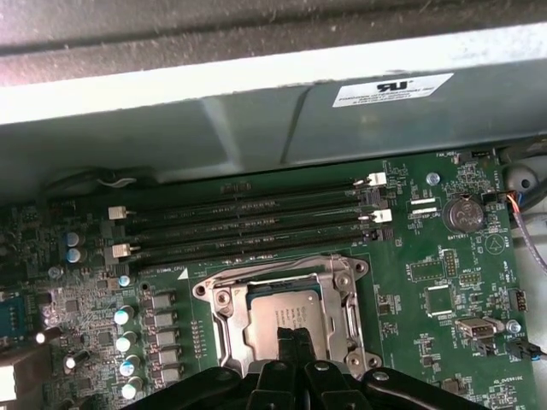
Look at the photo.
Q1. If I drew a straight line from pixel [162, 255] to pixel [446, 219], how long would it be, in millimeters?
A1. approx 169mm

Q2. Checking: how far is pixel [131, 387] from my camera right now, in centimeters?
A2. Depth: 18.4cm.

